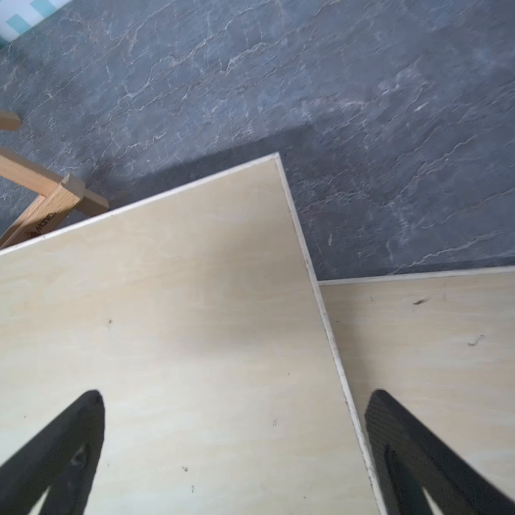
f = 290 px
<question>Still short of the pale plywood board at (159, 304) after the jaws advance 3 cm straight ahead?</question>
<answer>Yep</answer>
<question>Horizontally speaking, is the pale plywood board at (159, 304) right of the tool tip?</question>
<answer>Nope</answer>
